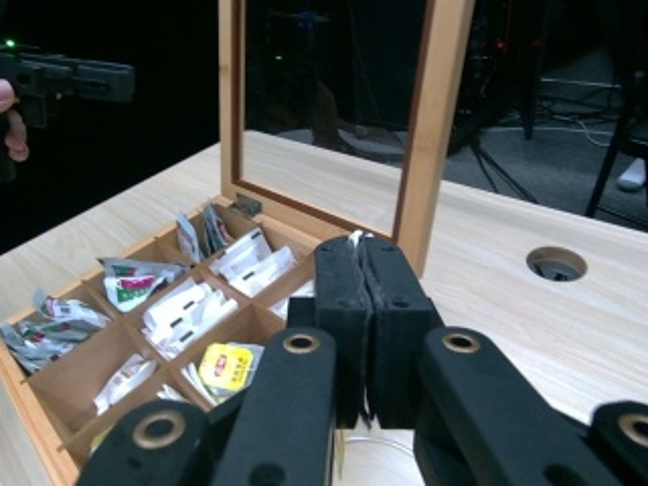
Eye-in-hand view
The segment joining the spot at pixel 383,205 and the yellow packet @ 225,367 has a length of 16 cm.
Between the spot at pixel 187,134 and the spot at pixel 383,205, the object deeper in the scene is the spot at pixel 187,134.
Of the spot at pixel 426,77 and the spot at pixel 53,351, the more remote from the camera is the spot at pixel 53,351.
